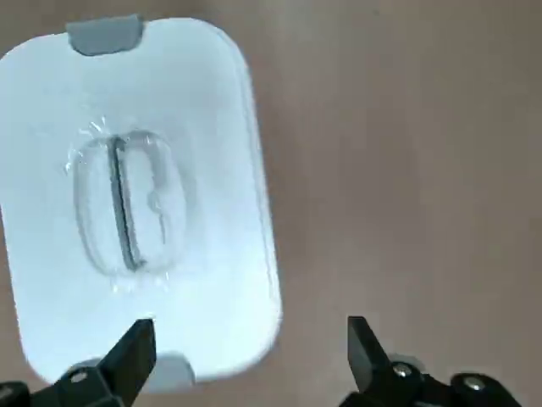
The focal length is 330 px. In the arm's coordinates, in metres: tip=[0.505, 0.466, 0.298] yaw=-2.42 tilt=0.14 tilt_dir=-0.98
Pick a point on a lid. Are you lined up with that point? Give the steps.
Lid: at (135, 195)
Going straight down, the gripper lands at: (260, 271)
Offset right in the image ≈ -0.107 m
Offset up in the image ≈ 0.068 m
Image right, in the arm's axes = (cos(yaw), sin(yaw)) = (cos(-2.42), sin(-2.42)) = (-0.751, -0.661)
Image up, in the arm's axes = (-sin(yaw), cos(yaw)) = (0.661, -0.751)
Move = offset right · image right + offset up · image up = -0.107 · (-0.751, -0.661) + 0.068 · (0.661, -0.751) = (0.125, 0.020) m
Target = tip + move = (0.505, 0.466) + (0.125, 0.020) = (0.630, 0.486) m
Distance to move = √(0.125² + 0.020²) = 0.127 m
Lined up (within 0.02 m)? 0.127 ≥ 0.02, so no
